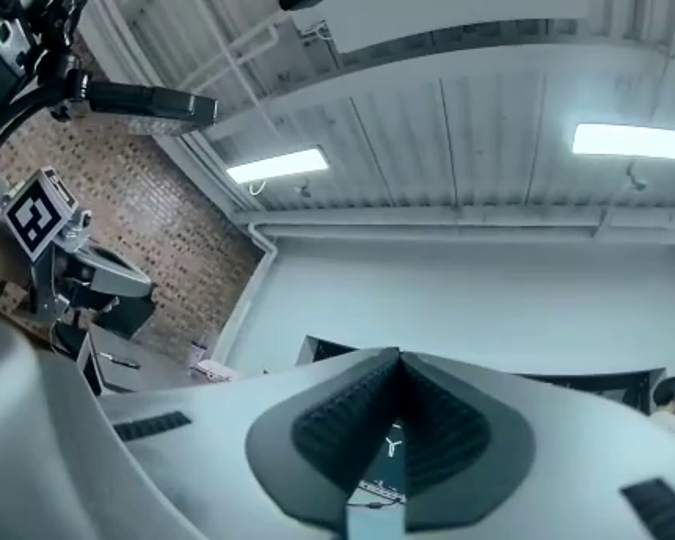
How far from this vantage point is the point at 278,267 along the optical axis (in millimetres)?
3172

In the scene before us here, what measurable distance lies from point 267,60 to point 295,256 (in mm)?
2212

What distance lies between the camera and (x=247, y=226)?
2.977 meters

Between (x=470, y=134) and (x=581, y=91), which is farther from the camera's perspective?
(x=470, y=134)

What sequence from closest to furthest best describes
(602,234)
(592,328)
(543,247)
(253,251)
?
(602,234) < (592,328) < (543,247) < (253,251)

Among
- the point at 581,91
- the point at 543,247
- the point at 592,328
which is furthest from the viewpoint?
the point at 543,247

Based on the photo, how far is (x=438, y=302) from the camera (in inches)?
81.39

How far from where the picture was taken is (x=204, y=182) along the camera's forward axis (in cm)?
252.1

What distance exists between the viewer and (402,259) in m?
2.432

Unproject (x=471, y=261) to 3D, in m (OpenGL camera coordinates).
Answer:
(1.283, 0.049, -2.050)

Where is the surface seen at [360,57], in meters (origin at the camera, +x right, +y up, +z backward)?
(0.072, 1.379, -1.179)

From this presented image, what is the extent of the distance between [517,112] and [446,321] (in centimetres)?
179.2

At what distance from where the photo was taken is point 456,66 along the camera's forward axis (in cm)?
81.5

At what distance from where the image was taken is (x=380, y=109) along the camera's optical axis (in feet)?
4.905

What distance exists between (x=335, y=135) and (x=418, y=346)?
6.575 feet

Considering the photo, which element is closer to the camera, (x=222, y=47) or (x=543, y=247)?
(x=222, y=47)

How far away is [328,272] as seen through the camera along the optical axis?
110.34 inches

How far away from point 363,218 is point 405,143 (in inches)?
29.83

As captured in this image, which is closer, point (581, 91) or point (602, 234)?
point (581, 91)

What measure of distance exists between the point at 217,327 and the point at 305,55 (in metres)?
2.927

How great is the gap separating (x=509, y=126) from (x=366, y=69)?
3.556 feet

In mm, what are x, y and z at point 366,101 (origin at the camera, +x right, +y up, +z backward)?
(162, 1250, -1484)

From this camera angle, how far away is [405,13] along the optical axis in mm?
679
